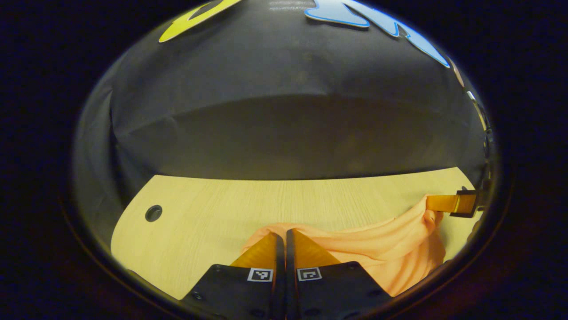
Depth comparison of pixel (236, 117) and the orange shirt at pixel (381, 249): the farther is pixel (236, 117).
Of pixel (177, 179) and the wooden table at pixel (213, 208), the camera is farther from pixel (177, 179).
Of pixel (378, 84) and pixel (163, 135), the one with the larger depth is pixel (163, 135).
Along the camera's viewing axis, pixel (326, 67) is 0.169 metres out.
